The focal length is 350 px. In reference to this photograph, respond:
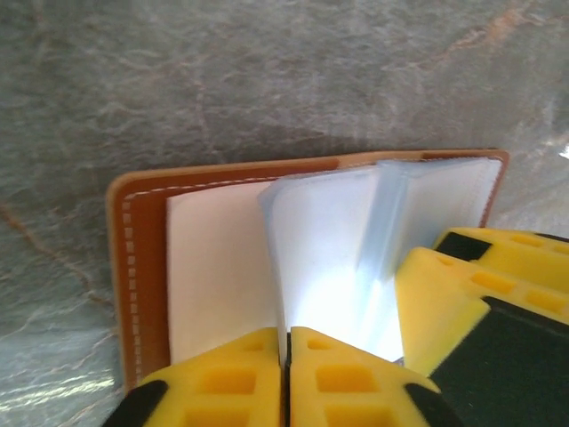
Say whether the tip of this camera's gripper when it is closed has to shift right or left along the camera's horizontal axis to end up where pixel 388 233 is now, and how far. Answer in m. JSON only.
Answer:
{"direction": "right", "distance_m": 0.036}

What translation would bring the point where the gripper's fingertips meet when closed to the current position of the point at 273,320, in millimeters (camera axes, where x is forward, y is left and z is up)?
(15, 3, 2)

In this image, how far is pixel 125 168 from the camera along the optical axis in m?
0.075

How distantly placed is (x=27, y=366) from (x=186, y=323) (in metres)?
0.038

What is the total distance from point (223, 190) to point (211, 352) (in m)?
0.036

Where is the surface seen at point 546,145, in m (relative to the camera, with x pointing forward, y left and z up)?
(0.171, -0.131, 0.034)

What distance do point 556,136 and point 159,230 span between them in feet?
0.634

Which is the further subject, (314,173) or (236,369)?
(314,173)

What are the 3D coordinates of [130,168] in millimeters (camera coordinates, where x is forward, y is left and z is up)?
(75, 32, 10)

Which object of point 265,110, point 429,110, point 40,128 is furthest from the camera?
point 429,110

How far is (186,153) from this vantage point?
0.263 ft

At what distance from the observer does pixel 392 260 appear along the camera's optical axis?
4.92 inches

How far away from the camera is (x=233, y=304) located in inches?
3.88

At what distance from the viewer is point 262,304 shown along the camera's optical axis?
0.341 ft

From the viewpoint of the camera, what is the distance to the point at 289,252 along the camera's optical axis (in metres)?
0.099

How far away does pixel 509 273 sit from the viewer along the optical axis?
0.124 metres

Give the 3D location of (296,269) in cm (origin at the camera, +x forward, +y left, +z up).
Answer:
(10.3, -0.5, -1.6)

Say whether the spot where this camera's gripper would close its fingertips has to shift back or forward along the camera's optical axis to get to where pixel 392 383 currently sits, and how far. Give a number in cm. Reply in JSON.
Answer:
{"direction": "back", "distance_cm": 3.1}

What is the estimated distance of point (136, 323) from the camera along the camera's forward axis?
8.7cm

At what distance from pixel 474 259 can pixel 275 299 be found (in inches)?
3.19

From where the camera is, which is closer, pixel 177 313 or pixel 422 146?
pixel 177 313

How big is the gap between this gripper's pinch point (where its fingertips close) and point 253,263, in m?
0.023

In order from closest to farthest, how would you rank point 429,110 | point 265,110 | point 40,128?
point 40,128 < point 265,110 < point 429,110

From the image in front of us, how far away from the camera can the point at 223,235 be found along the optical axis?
0.088 meters

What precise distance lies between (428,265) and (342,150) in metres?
0.045

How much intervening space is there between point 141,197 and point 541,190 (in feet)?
0.692

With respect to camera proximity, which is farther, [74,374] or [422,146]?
[422,146]
